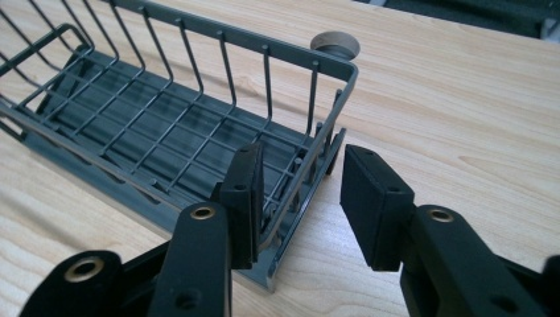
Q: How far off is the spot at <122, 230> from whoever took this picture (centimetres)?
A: 19.8
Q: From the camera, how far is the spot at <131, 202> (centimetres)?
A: 20.3
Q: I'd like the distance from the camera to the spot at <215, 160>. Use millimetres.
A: 219
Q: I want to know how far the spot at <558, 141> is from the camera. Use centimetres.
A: 22.4
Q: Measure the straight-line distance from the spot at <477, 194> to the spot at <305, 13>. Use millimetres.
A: 247
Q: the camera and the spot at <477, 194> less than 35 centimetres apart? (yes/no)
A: yes
